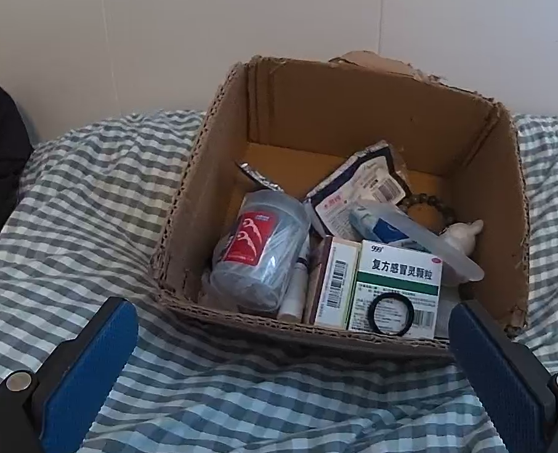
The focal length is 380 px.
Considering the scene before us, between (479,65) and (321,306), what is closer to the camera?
(321,306)

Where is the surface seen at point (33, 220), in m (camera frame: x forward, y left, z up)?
(0.339, 0.257, 0.000)

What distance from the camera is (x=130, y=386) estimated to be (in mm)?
206

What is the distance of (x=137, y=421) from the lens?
6.75 inches

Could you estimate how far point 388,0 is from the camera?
0.406 m

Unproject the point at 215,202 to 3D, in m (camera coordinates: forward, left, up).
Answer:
(0.335, 0.057, 0.021)

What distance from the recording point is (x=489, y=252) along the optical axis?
0.949 ft

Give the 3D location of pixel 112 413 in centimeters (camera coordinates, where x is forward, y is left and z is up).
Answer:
(17.3, 9.0, -10.2)

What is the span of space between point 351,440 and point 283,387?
0.063 m

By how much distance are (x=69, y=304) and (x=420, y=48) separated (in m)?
0.491

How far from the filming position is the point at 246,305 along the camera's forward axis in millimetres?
297

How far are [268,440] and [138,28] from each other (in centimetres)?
49.4

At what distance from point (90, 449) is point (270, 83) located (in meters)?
0.328

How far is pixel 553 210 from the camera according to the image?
1.201 feet

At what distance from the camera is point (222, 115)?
315 millimetres

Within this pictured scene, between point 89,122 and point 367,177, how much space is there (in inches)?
17.16

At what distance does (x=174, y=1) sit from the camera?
1.364 ft

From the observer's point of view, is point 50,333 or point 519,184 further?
point 519,184

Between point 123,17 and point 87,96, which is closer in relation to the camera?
point 123,17

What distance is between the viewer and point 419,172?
40.2 centimetres

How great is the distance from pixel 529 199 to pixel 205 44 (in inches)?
18.08

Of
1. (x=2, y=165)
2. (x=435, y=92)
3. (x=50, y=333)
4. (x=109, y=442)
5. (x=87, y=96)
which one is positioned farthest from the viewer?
(x=87, y=96)

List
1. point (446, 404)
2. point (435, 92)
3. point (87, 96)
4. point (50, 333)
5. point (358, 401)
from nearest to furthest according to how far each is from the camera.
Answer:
point (50, 333) < point (446, 404) < point (358, 401) < point (435, 92) < point (87, 96)
